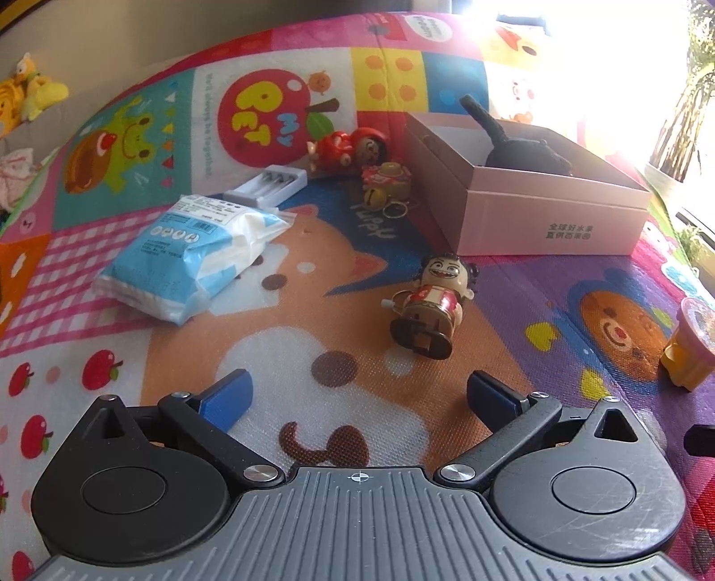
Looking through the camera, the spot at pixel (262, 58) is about 33.1 centimetres away.
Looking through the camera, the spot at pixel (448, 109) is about 39.4 centimetres away.
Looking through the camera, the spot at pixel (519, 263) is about 23.2 centimetres away.
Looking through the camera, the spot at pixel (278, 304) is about 20.0 centimetres away.
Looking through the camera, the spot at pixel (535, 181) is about 19.7 centimetres away.
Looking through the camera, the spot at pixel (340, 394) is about 15.3 centimetres away.
